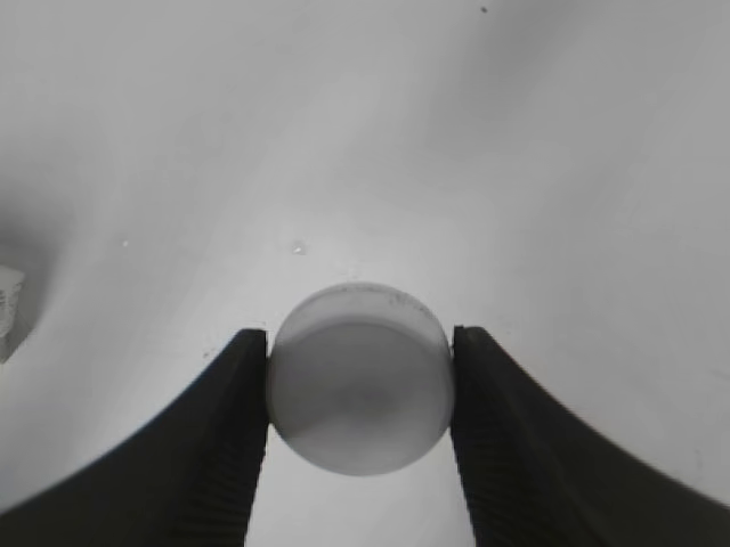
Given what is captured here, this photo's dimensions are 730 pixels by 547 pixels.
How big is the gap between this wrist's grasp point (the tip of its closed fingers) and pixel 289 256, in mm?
176

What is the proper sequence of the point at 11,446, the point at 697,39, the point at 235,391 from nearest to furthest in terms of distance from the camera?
the point at 235,391 < the point at 697,39 < the point at 11,446

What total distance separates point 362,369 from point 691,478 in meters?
0.27

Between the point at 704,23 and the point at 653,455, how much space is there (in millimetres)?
213

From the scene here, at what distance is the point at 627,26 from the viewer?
0.26m

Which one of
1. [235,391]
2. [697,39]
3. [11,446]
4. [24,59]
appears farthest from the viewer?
[11,446]

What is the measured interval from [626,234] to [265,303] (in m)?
0.19

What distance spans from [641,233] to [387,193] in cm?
12.6

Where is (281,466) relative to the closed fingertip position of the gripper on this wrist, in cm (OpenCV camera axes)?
(-4.6, 9.2, 18.9)

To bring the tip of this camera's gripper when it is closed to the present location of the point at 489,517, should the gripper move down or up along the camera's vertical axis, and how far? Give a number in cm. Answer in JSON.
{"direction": "down", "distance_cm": 1.8}

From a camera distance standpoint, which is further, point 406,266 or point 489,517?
point 406,266

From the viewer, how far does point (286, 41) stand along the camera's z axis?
0.27m

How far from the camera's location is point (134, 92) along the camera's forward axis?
284 mm

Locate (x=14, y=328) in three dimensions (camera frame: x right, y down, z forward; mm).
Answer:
(-193, 42, 308)

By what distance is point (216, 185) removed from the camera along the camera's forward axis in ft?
0.94

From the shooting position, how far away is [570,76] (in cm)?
26.7

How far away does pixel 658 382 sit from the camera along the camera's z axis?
11.26 inches

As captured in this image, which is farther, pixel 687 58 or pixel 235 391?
pixel 687 58

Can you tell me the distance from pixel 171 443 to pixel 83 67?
266 mm

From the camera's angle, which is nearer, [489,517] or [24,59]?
[489,517]

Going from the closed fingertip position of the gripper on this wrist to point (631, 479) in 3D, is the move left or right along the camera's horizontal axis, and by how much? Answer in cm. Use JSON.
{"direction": "right", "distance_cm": 3.3}

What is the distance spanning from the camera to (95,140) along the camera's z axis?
0.949 ft

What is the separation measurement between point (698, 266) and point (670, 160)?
5.4 centimetres

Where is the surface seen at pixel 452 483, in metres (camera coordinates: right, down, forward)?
(0.046, 0.125, 0.304)

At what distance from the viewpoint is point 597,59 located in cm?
26.5

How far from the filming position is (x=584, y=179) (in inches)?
10.75

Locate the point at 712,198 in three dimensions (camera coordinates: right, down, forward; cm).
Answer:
(16.5, -2.6, 27.0)
